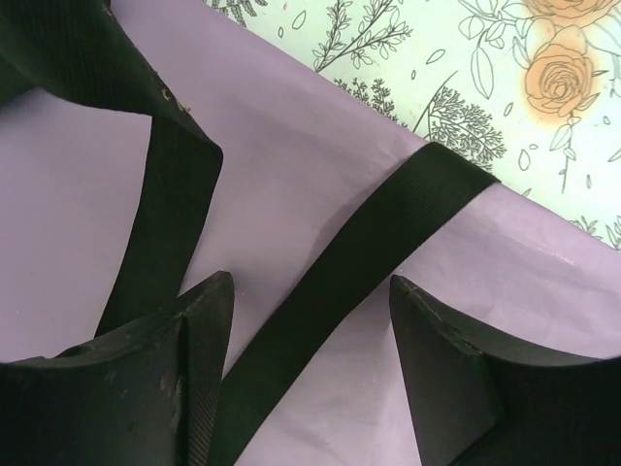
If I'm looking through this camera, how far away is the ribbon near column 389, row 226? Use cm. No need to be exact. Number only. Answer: 15
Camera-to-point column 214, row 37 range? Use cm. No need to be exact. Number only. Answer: 16
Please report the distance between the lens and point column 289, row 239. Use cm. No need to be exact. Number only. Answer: 16
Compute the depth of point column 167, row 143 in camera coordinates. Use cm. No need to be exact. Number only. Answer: 16
